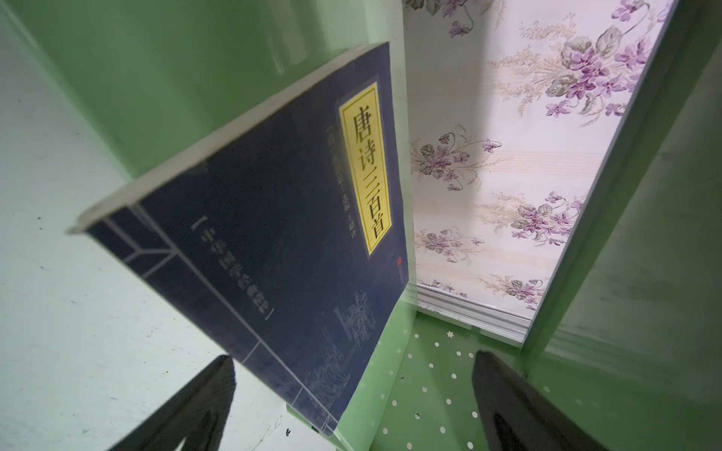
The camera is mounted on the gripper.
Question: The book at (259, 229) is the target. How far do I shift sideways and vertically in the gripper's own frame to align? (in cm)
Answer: Left 3.4 centimeters / up 4.6 centimeters.

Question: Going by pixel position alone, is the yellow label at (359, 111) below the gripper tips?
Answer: No.

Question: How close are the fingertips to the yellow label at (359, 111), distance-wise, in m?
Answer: 0.105 meters.

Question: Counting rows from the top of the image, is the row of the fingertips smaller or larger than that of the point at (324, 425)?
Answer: Smaller.

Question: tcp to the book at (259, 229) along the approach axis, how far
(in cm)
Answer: 1.6 centimeters.

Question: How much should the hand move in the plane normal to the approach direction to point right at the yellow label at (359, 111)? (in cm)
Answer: Right 0.1 centimeters / up 7.7 centimeters.

